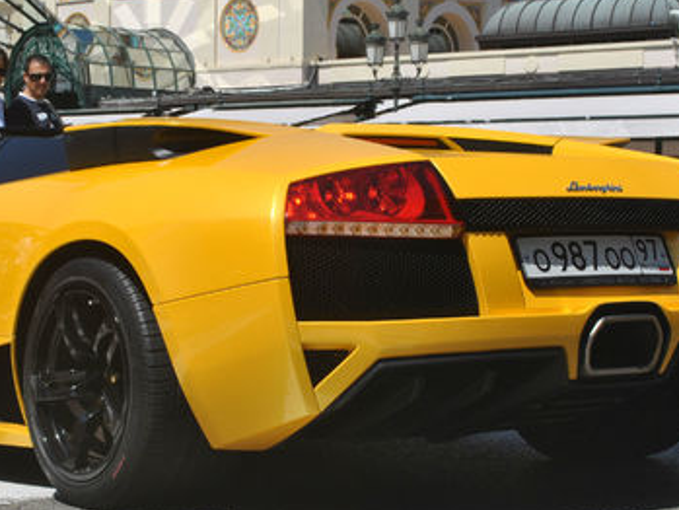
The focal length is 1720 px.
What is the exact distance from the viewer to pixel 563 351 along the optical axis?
4.76 meters

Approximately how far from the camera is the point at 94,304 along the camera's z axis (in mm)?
4995

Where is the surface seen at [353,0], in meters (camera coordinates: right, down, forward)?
(0.45, -8.35, 56.80)

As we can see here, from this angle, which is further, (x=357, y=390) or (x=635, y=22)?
(x=635, y=22)

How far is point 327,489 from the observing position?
5393 millimetres

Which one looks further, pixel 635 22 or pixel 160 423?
pixel 635 22

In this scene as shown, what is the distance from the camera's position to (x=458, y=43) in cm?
6179

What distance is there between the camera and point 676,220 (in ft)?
17.1

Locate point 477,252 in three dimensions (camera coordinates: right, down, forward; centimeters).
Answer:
(37, -1, 469)

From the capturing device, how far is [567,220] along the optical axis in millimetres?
4909

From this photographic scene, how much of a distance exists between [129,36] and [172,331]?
48963mm

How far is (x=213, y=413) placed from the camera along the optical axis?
465 centimetres

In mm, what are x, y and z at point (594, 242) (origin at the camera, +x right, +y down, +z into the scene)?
(728, -36, 4985)

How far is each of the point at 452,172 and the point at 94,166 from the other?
50.4 inches

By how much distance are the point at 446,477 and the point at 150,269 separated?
4.85ft

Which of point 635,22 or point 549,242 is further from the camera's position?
point 635,22

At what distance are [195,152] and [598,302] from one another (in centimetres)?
126

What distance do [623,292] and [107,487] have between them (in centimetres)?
157

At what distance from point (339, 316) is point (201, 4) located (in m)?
53.9

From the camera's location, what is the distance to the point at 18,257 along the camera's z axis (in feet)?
17.2

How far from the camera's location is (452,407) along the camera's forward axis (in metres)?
4.71
